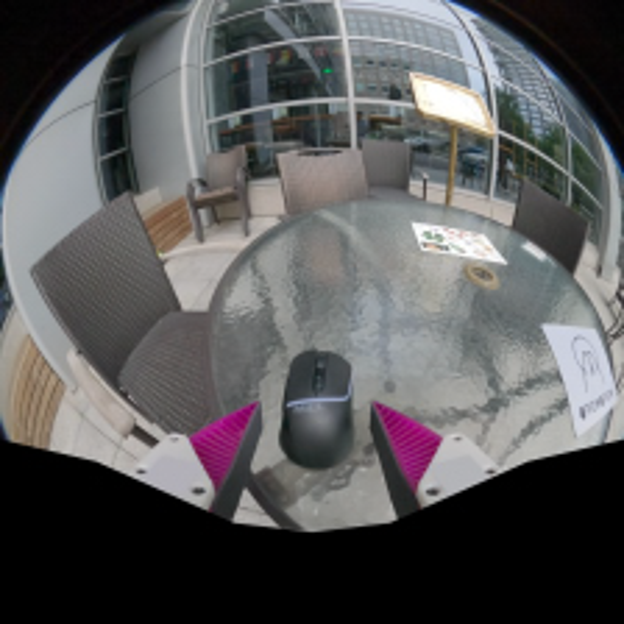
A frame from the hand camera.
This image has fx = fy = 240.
Looking through the camera, the spot at column 463, row 207 is about 234 cm away.
The camera sees the spot at column 486, row 213 at a depth of 229 cm.
From the camera's viewpoint, the closer of the spot at column 422, row 257 and the spot at column 271, row 313 is the spot at column 271, row 313.
From the viewpoint of this photo, the spot at column 240, row 405 is 23 cm away.
